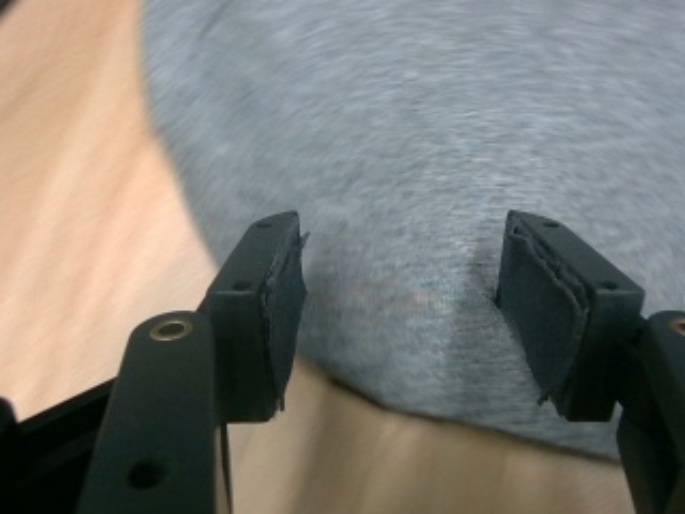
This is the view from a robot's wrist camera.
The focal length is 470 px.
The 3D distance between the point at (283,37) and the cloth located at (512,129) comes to 68 millimetres.
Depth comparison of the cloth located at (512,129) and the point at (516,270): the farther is the cloth located at (512,129).
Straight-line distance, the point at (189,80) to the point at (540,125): 94 millimetres.
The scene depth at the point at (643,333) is 67 millimetres.
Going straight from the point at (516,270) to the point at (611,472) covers 47 millimetres.
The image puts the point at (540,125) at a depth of 114 millimetres.
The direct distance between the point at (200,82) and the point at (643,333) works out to 118 millimetres.
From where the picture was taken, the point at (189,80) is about 129 millimetres away.
